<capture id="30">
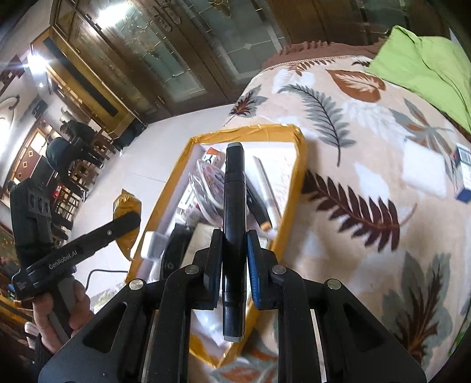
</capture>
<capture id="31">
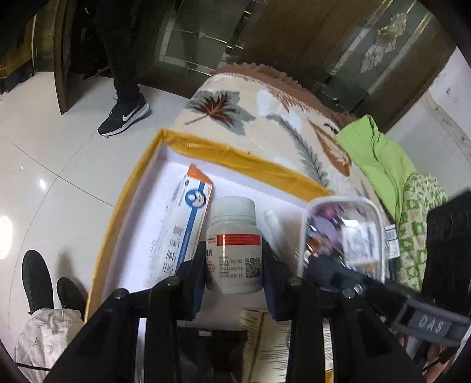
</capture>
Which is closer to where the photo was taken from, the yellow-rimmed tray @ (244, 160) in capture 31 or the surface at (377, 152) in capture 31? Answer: the yellow-rimmed tray @ (244, 160) in capture 31
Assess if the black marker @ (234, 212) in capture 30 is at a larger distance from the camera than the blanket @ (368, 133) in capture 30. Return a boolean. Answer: false
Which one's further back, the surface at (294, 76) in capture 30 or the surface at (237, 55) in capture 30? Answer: the surface at (237, 55) in capture 30
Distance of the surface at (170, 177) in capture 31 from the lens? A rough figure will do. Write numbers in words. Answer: one hundred eighty-two millimetres
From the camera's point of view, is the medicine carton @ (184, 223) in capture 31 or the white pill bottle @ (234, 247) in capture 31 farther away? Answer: the medicine carton
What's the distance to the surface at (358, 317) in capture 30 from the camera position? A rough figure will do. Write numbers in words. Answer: forty-six millimetres
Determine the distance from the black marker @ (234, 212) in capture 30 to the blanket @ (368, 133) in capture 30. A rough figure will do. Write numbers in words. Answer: two hundred forty-eight millimetres
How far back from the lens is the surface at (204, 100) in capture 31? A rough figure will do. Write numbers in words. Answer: two hundred eighty-nine millimetres
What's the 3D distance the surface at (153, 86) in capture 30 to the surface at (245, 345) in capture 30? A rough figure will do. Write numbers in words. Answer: two thousand seventy-one millimetres
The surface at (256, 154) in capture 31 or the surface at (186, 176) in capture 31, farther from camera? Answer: the surface at (256, 154) in capture 31
